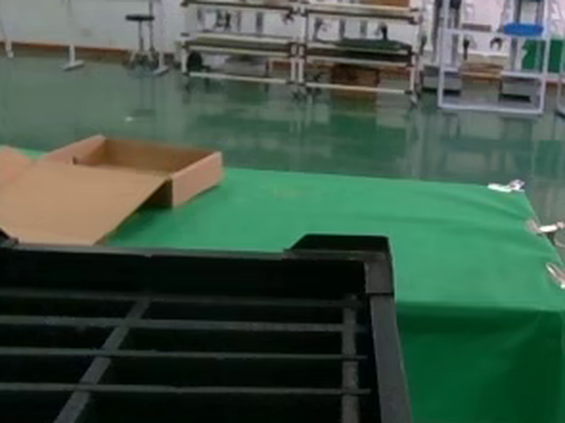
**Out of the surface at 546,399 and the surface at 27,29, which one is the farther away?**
the surface at 27,29

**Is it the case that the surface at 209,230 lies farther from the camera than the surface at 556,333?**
yes

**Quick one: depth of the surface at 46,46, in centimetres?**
754.5 cm

